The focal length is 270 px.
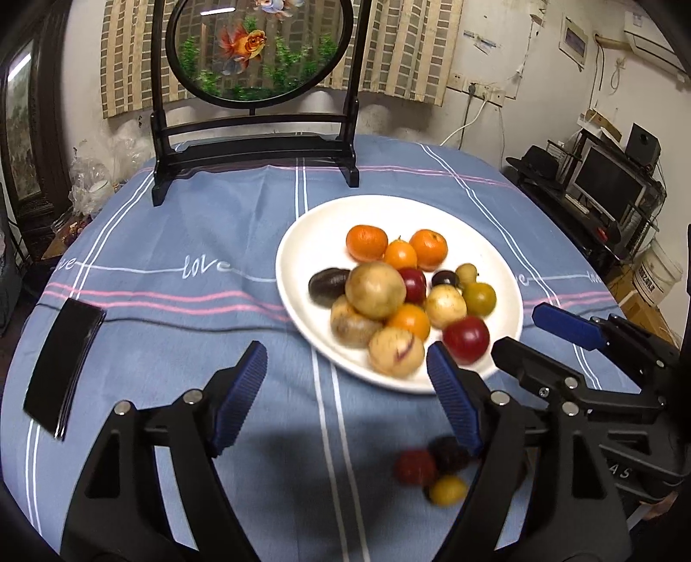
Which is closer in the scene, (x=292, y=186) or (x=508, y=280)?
(x=508, y=280)

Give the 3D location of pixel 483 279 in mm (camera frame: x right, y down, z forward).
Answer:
(163, 6, 282)

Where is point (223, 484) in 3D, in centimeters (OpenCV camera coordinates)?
(-8.2, 14.2, 12.3)

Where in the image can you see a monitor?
(609, 182)

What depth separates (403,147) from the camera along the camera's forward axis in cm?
57.1

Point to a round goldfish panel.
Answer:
(255,48)

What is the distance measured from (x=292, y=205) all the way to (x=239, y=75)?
24.6cm

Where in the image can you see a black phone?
(65,363)

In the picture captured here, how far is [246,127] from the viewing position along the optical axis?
909mm

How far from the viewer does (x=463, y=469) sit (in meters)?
0.132

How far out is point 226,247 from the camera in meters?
0.278

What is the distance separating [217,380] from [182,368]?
0.441 ft

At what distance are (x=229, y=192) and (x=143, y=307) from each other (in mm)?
219

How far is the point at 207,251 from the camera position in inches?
10.17

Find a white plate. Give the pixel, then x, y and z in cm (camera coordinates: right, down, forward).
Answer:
(311, 242), at (-3.6, -3.4, 28.1)

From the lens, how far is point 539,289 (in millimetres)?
288

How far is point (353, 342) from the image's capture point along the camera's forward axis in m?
0.194

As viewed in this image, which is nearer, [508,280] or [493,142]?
[508,280]

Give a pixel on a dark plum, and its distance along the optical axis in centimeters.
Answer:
(329, 286), 21.7 centimeters

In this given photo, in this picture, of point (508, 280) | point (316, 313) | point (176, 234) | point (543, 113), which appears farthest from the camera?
point (543, 113)

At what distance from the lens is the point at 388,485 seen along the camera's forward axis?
0.138 meters

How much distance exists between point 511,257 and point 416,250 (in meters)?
0.174
